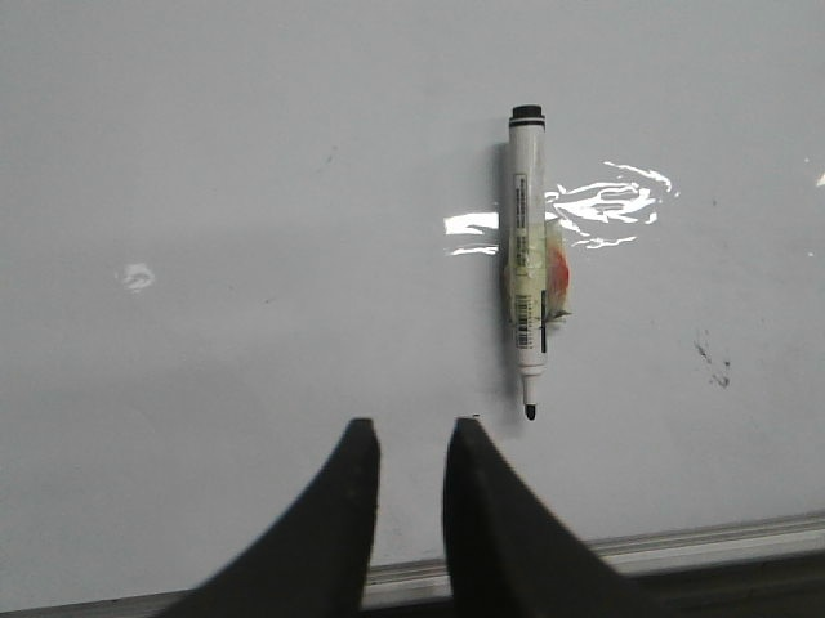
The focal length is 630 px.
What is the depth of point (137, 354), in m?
0.30
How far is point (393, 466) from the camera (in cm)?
30.3
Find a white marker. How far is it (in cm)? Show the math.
Location: (525, 179)
Edge pixels: (524, 106), (529, 417)
Apparent size = √((529 − 524)² + (417 − 106)²) = 311 px
Real size ≈ 13.6 cm
Distance = focal length × real size / apparent size = 630 × 13.6 / 311 = 27.5 cm
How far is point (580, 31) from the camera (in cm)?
28.8
